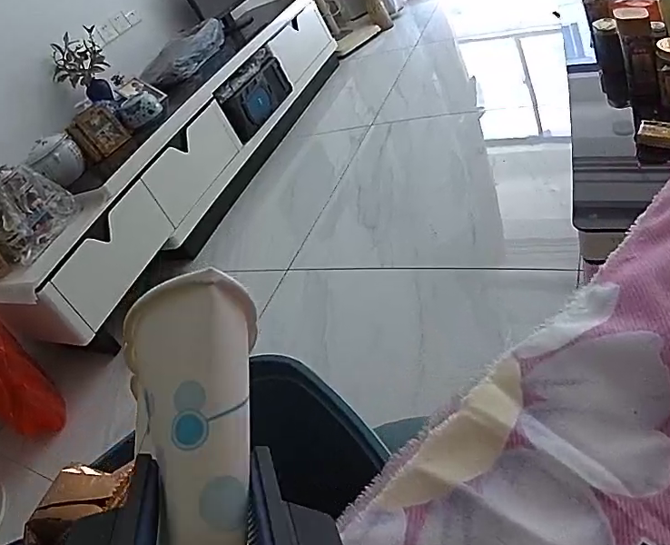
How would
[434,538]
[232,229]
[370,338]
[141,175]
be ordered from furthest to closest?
[232,229] > [141,175] > [370,338] > [434,538]

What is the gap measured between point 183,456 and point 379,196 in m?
1.630

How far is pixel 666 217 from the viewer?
0.210 meters

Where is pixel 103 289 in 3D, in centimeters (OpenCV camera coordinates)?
(-67.2, 4.3, 153.7)

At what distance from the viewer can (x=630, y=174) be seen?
759 millimetres

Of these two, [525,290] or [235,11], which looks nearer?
[525,290]

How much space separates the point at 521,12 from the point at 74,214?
229.1 centimetres

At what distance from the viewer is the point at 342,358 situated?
49.03 inches

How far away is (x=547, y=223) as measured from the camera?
1.352 metres

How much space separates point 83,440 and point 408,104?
1669 millimetres

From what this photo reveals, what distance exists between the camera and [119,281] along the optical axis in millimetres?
1586

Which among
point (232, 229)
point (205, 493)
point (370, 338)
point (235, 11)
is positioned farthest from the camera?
point (235, 11)

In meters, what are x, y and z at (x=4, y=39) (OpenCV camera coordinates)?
(-1.077, -0.852, 1.571)

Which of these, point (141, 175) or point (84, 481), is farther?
point (141, 175)

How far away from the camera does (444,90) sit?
2.119m

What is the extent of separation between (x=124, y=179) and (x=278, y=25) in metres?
1.161

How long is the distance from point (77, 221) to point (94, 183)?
14.4 centimetres

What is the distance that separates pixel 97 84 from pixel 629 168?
173.5 cm

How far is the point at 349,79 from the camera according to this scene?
100.82 inches

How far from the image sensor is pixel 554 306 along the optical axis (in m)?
1.147

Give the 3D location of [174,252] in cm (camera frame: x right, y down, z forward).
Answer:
(-53.1, -6.9, 181.2)

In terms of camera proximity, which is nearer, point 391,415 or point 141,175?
point 391,415

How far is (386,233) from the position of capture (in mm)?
1544
